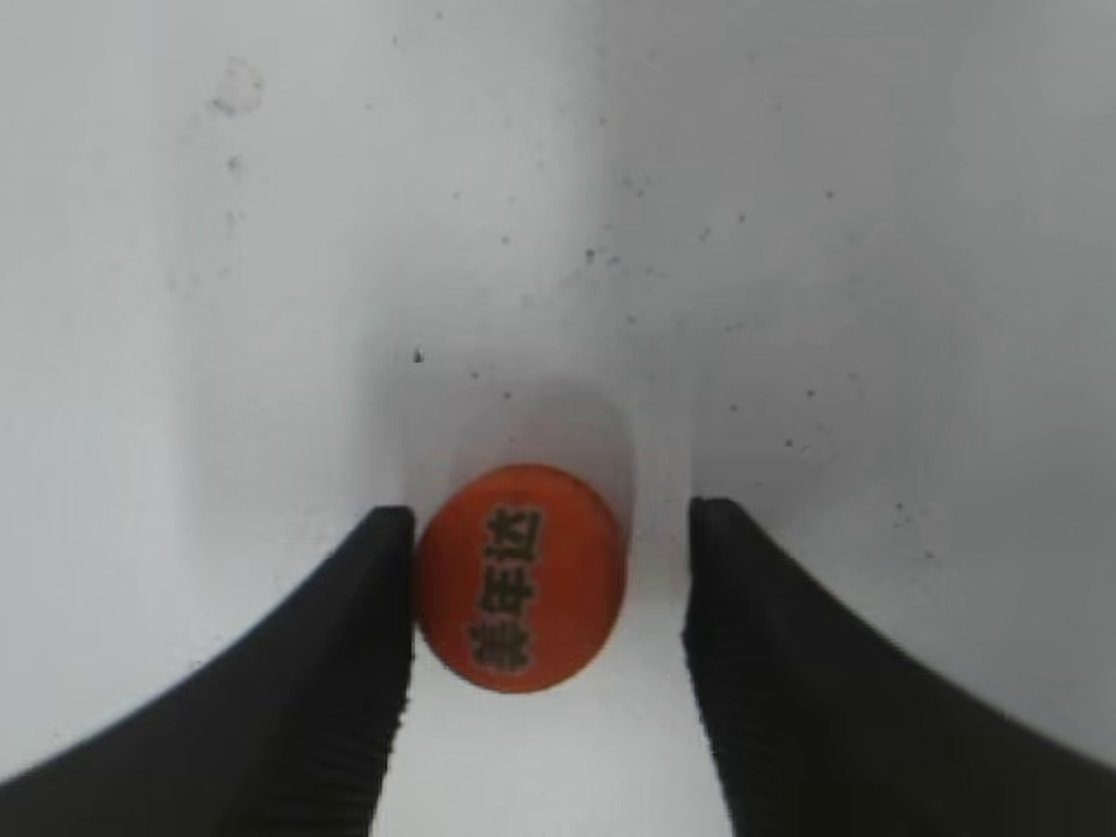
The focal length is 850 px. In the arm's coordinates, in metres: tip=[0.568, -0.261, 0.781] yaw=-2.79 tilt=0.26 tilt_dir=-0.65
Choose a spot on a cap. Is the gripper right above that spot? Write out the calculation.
Cap: at (520, 574)
Going straight down, the gripper lands at: (553, 567)
Offset right in the picture ≈ -0.003 m
Offset up in the picture ≈ 0.003 m
Picture right, in the arm's axes = (cos(yaw), sin(yaw)) = (cos(-2.79), sin(-2.79)) = (-0.939, -0.344)
Picture up, in the arm's axes = (-sin(yaw), cos(yaw)) = (0.344, -0.939)
Move = offset right × picture right + offset up × picture up = -0.003 × (-0.939, -0.344) + 0.003 × (0.344, -0.939) = (0.004, -0.002) m
Target = tip + move = (0.568, -0.261) + (0.004, -0.002) = (0.572, -0.263) m
Distance to move = √(0.004² + (-0.002)²) = 0.004 m
Lined up (within 0.02 m)? 0.004 < 0.02, so yes
